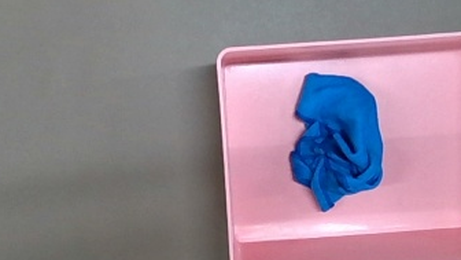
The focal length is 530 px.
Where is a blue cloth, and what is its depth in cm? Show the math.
Position in the image: (338, 136)
Endpoints: (336, 76), (336, 201)
Size in pixels = 201 - 76 = 125 px
Real size ~ 14.3 cm
Distance from the camera = focal length * real size / size in pixels = 530 * 14.3 / 125 = 60.6 cm
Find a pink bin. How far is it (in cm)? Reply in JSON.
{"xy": [380, 252], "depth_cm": 59.3}
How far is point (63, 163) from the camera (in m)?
0.636
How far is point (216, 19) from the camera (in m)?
0.605
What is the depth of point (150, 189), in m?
0.640
